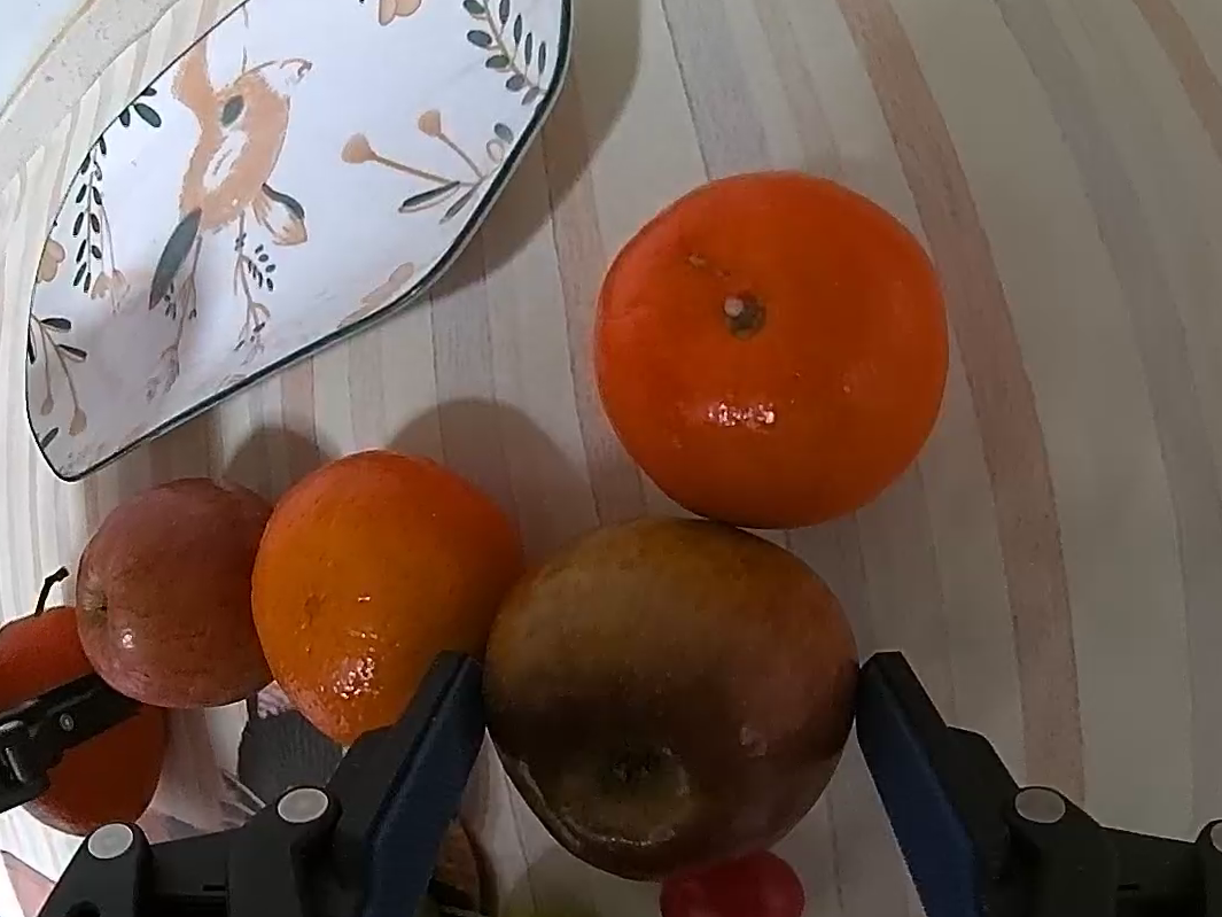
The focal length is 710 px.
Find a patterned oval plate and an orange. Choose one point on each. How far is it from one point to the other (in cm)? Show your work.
Patterned oval plate: at (294, 180), depth ≈ 18.7 cm
Orange: at (772, 325), depth ≈ 10.1 cm
Offset across the image ≈ 15.1 cm
Depth offset = 18.7 - 10.1 = 8.6 cm
Straight-line distance = √(offset across the image² + depth offset²) = √(15.1² + 8.6²) = 17.4 cm
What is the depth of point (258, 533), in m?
0.16
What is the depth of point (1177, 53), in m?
0.12
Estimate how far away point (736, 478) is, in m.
0.11
